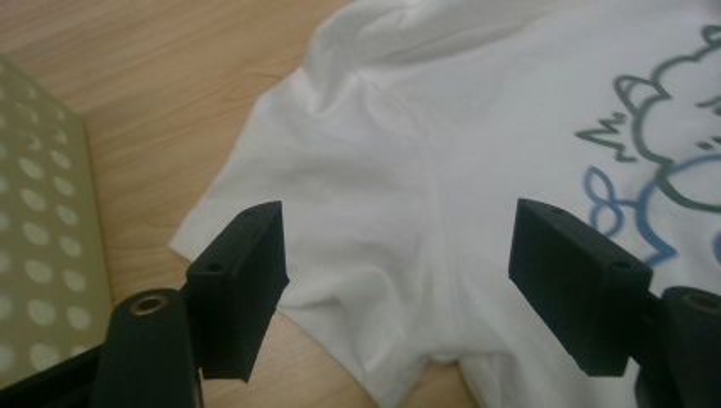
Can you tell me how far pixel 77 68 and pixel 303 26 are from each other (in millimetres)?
136

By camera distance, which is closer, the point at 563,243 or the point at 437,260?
the point at 563,243

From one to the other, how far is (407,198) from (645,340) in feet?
0.345

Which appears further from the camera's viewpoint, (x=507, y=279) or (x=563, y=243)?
(x=507, y=279)

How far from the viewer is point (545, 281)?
3.36 inches

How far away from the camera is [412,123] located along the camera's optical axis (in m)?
0.176

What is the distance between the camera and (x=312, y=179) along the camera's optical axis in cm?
17.0

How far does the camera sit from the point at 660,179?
0.500ft

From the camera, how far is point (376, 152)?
17.2cm

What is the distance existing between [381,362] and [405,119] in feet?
0.355

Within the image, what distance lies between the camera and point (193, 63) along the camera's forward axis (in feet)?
0.678

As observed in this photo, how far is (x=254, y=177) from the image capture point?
174mm

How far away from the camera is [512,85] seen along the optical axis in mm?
178

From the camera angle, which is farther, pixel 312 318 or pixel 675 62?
pixel 675 62

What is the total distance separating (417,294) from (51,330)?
0.126 metres

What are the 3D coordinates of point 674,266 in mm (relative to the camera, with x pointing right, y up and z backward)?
(119, -24, -139)

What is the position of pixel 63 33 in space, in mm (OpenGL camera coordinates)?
(-185, 106, -228)

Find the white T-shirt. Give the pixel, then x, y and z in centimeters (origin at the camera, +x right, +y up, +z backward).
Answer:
(408,170), at (2.1, 1.5, -16.7)
